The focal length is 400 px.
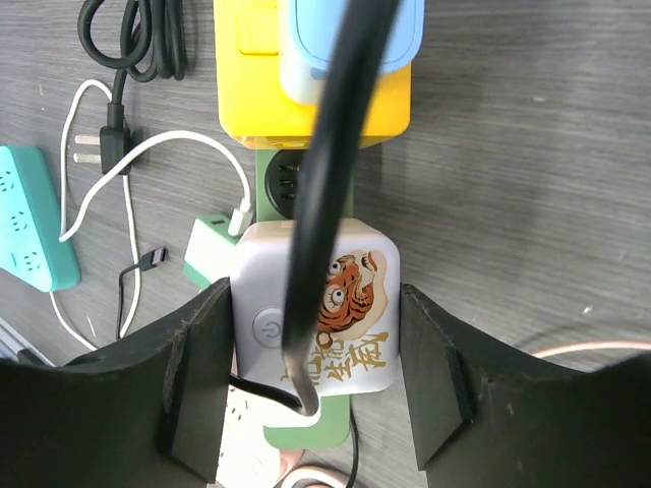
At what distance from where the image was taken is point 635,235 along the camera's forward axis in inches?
6.05

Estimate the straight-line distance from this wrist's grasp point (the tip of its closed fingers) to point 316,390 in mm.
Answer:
35

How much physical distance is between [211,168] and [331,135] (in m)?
0.216

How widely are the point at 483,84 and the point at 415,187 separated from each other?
0.055 m

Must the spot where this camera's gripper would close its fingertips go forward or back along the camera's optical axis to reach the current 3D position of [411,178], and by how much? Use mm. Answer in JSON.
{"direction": "forward", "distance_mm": 50}

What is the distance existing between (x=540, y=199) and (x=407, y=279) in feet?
0.244

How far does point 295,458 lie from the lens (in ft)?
0.886

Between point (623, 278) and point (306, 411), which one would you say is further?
point (623, 278)

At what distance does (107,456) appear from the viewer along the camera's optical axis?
2.47 inches

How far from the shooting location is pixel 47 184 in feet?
1.320

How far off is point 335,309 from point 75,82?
35.3 centimetres

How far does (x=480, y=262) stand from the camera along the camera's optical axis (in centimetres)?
18.8

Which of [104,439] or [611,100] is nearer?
[104,439]

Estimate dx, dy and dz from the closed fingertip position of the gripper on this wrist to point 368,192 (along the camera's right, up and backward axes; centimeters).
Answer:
(2.5, 4.5, -6.4)

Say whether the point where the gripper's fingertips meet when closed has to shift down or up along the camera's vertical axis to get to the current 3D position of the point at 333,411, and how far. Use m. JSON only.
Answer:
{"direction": "down", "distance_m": 0.065}

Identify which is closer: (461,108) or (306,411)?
(306,411)

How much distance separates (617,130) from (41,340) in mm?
625

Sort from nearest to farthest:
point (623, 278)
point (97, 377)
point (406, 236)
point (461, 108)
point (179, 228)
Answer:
point (97, 377), point (623, 278), point (461, 108), point (406, 236), point (179, 228)

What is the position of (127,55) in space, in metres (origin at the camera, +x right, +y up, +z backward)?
(-0.135, 0.128, -0.268)

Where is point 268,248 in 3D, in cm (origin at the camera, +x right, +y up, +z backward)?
(-1.9, -0.2, -13.1)

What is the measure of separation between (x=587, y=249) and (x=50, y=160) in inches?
18.32

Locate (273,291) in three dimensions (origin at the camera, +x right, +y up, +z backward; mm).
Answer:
(-18, -16, -131)

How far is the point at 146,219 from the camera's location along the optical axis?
32.9cm

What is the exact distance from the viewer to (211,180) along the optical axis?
0.278 meters

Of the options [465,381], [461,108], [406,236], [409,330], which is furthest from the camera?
[406,236]

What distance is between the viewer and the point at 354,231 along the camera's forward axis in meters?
0.139

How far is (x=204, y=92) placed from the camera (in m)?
0.265
